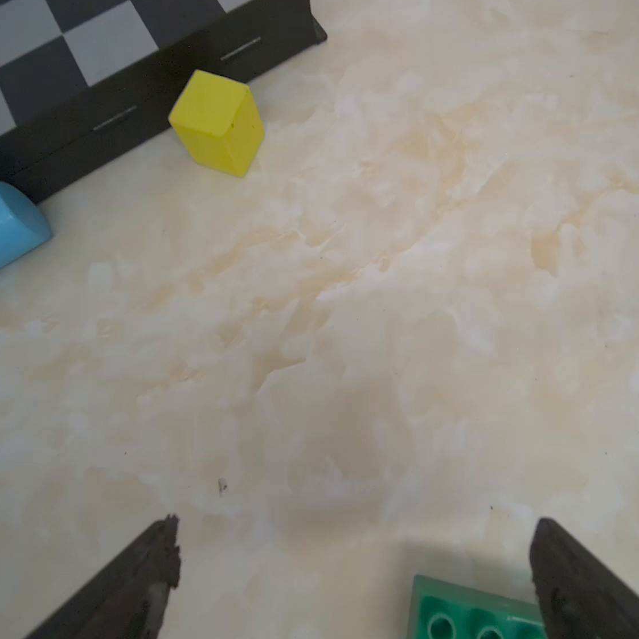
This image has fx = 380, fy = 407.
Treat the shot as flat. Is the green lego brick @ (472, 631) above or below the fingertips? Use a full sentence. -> In the shot, the green lego brick @ (472, 631) is below the fingertips.
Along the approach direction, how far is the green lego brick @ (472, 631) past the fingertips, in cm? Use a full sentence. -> In the gripper's forward direction, the gap from the tips to the green lego brick @ (472, 631) measures 0.7 centimetres.
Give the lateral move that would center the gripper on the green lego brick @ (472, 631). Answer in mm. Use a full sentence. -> To line the gripper up with the green lego brick @ (472, 631), it needs to move 38 millimetres right.
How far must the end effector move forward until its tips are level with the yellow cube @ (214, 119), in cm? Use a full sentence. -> Moving straight along its axis, the tool tip reaches the level of the yellow cube @ (214, 119) after 13.3 centimetres.
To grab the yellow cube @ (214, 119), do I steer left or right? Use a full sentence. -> The side of the gripper that the yellow cube @ (214, 119) is on is the left.
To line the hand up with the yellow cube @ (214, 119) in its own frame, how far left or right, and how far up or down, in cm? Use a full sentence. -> The sideways and vertical offset from the gripper's axis to the yellow cube @ (214, 119) is 6.4 centimetres left and 8.8 centimetres up.
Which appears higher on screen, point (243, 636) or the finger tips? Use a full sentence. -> In the photo, the finger tips appear higher than point (243, 636).
